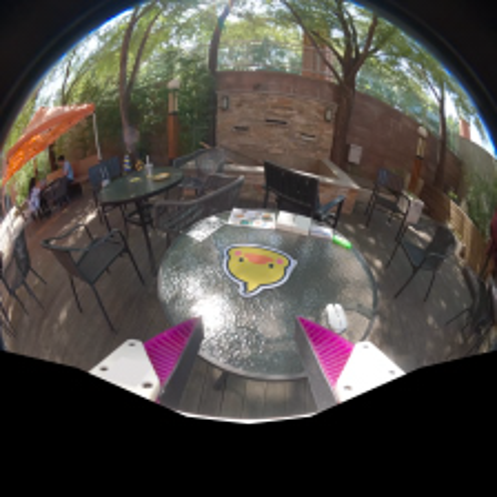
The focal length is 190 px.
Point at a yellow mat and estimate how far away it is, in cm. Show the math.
Location: (258, 269)
Edges: (225, 270), (291, 270)
Span in the image = 291 - 225 = 66 px
True span ≈ 22.3 cm
Depth = focal length * true span / span in the image = 190 * 22.3 / 66 = 64.2 cm
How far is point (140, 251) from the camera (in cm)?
175.5
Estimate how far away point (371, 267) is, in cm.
175.8
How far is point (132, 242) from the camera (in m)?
1.85
